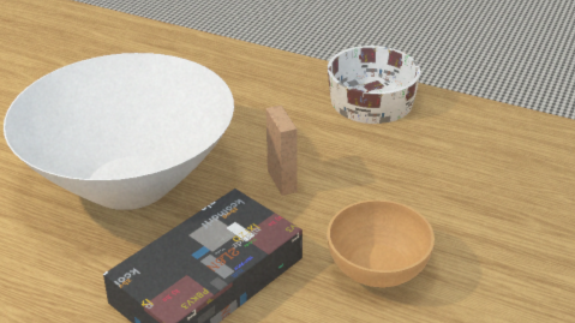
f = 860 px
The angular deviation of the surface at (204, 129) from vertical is 37 deg.
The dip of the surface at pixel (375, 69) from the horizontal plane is 82 deg.
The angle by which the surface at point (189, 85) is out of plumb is 34 deg.
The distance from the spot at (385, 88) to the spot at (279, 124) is 26.6cm.
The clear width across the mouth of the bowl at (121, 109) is 24.7cm.
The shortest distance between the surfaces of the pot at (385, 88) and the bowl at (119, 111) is 16.8cm.
